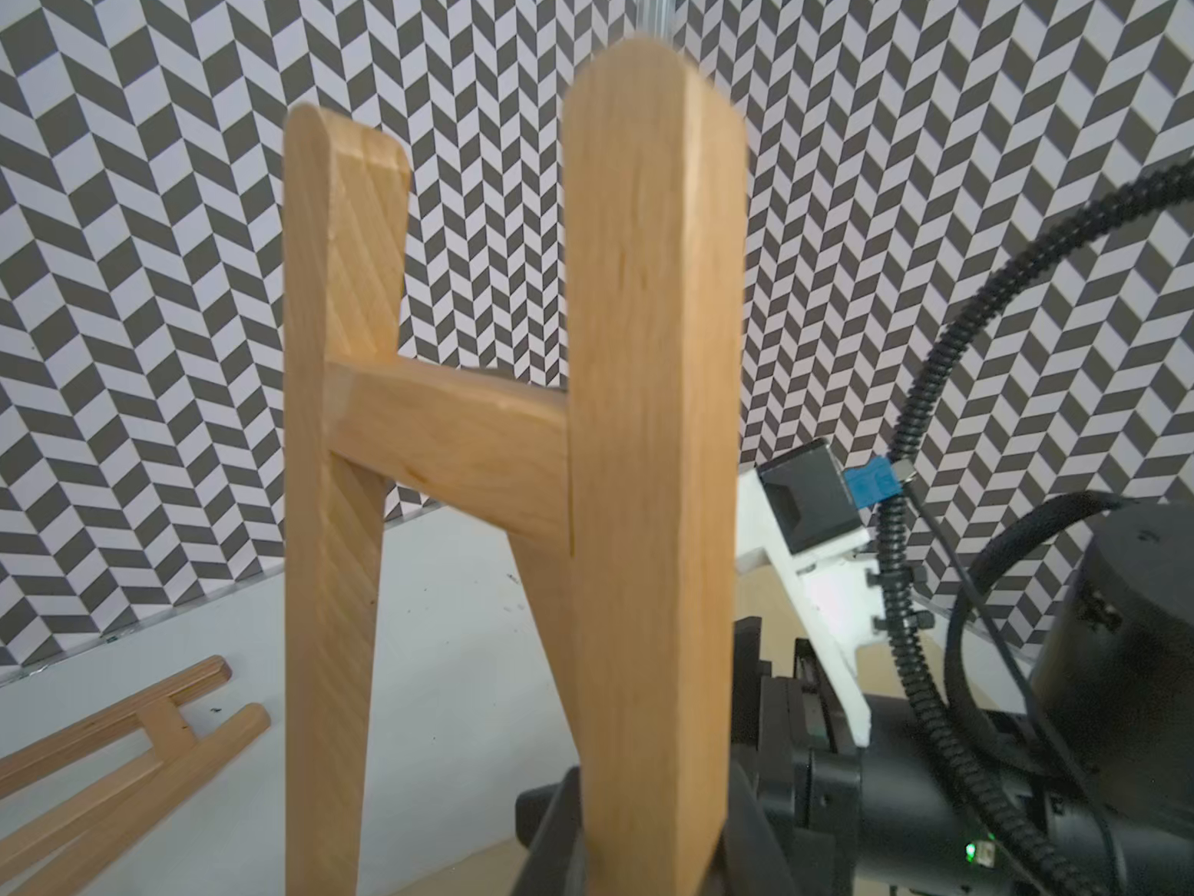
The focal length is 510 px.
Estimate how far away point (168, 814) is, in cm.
33.7
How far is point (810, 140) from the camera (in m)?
0.59
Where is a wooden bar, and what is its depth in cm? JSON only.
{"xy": [653, 131], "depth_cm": 5.5}
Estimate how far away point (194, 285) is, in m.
0.44
